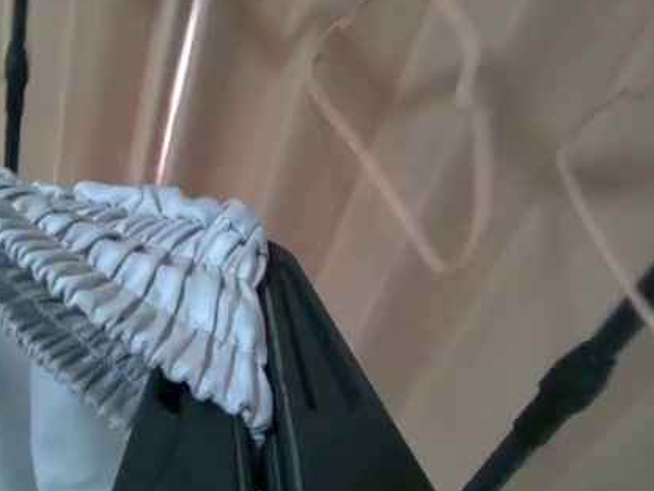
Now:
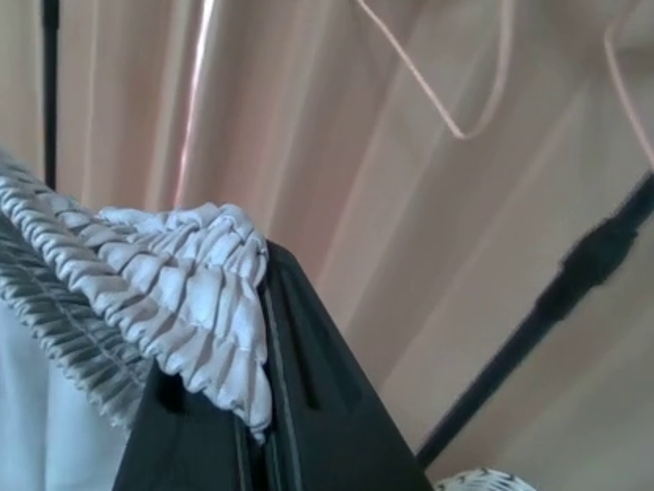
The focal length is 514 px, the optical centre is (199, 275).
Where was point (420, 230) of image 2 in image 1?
[386, 330]
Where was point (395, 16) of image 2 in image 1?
[358, 123]
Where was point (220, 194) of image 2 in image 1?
hidden
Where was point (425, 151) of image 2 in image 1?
[389, 253]
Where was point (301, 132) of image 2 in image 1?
[265, 228]
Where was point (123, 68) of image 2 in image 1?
[87, 155]
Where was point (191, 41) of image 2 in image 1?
[156, 133]
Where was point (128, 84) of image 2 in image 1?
[91, 170]
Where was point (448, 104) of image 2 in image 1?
[411, 209]
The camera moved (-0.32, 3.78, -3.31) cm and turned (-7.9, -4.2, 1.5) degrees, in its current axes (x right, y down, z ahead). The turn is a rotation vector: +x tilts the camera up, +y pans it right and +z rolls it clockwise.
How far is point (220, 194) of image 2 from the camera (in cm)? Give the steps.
In image 1: hidden, so can't triangulate
Depth by eye ≈ 91.2 cm
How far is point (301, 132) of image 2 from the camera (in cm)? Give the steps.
In image 1: (265, 228)
Lens distortion: small
Without the rotation = (265, 228) rotated by (7.9, 4.2, -1.5) degrees = (304, 152)
Shift in y = 152 − 132 = 20 px
Pixels from centre = 152 − 275 = -123 px
Depth = (focal length × move down − pixels from centre × move ahead) / shift = (514 × 3.78 − (-123) × (-3.31)) / 20 = (1942.92 − 407.13) / 20 = 1535.79 / 20 = 76.8 cm
